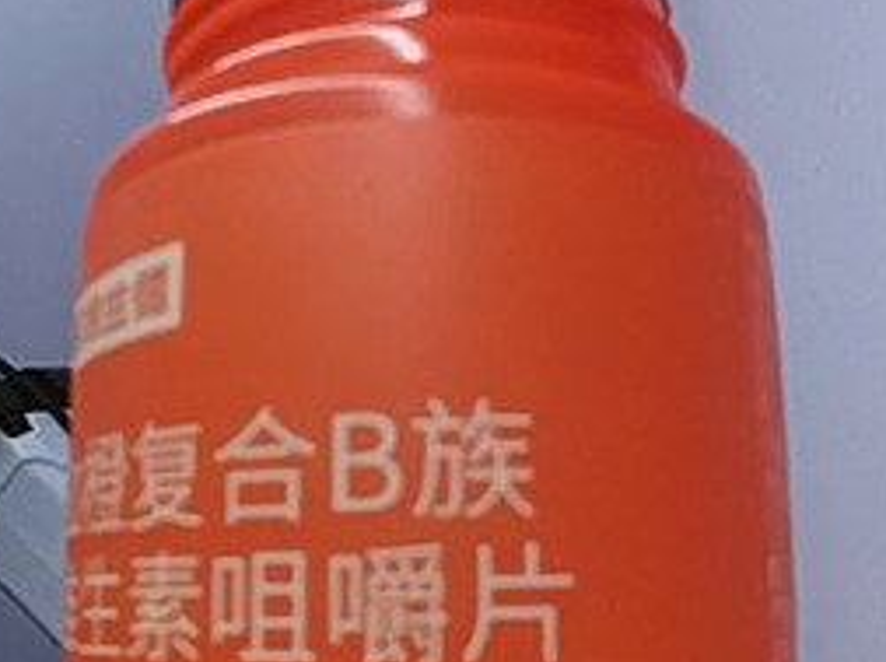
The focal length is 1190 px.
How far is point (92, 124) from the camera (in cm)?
84.2
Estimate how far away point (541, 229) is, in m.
0.07
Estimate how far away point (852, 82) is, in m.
0.84
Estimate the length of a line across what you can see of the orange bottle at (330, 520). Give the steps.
Physical size ≈ 4.6 cm
Edges: (75, 520), (786, 520)
Size in pixels = 786 − 75 = 711 px
